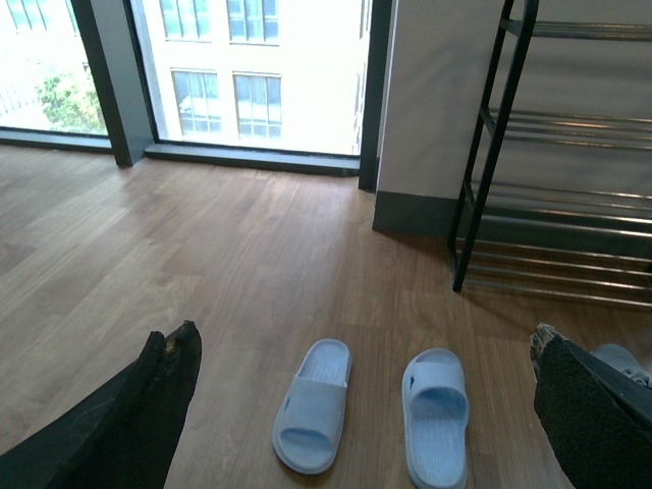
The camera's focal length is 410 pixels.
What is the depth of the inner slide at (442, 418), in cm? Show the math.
Actual size ≈ 9.1 cm
Edge pixels: (403, 418), (468, 418)
Size in the image = 468 - 403 = 65 px
Distance from the camera = focal length * actual size / size in the image = 410 * 9.1 / 65 = 57.4 cm
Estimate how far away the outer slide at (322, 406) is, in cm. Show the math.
Actual size ≈ 9.3 cm
Edge pixels: (283, 399), (344, 411)
Size in the image = sqrt((344 - 283)^2 + (411 - 399)^2) = 62 px
Distance from the camera = focal length * actual size / size in the image = 410 * 9.3 / 62 = 61.5 cm
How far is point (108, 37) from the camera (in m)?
1.30
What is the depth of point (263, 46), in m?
1.41
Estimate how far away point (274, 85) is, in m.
1.48
